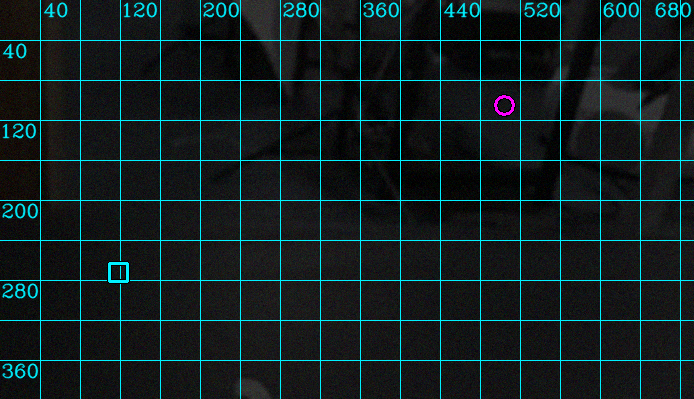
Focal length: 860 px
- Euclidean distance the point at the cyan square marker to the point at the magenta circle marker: 322.5 cm.
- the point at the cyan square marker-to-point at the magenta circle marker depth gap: 311.0 cm.
